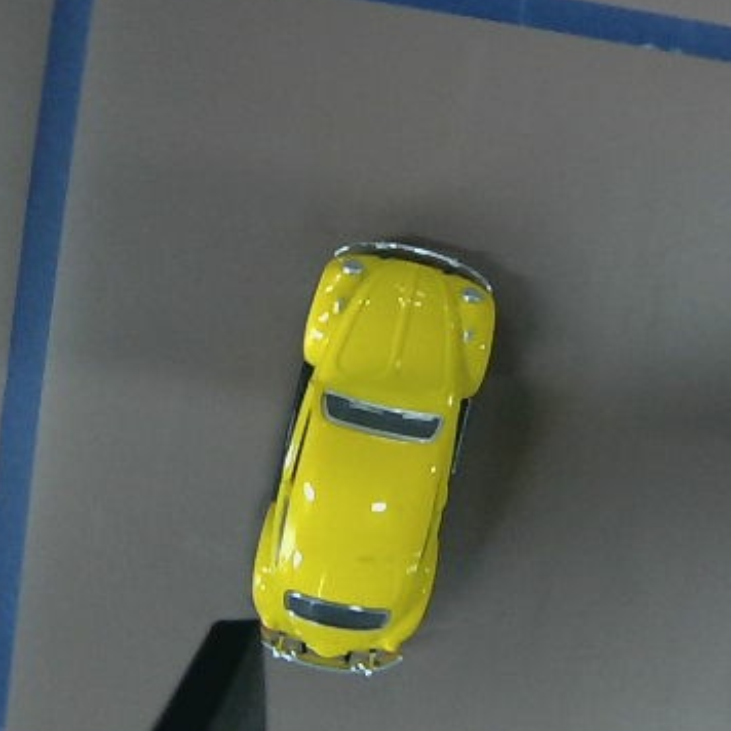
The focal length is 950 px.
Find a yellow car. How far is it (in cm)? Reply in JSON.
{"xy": [401, 317], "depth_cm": 22.4}
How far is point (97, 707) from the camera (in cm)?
24.7
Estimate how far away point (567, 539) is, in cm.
25.5
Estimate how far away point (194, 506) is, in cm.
24.6
